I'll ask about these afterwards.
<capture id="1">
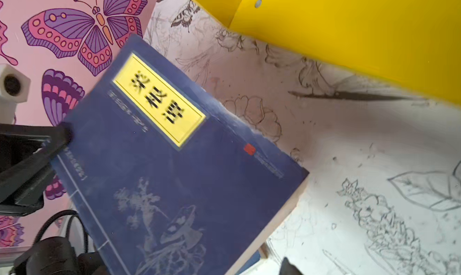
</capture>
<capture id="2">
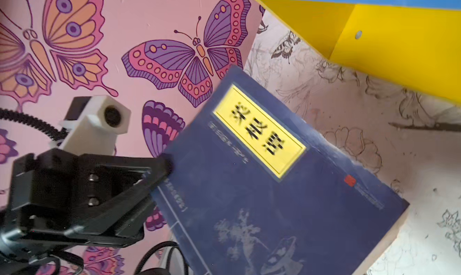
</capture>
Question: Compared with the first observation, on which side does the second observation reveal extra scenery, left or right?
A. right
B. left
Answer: B.

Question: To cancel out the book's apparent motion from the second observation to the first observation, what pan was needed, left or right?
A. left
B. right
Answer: A.

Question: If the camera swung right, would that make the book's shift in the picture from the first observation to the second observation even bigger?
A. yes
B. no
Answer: B.

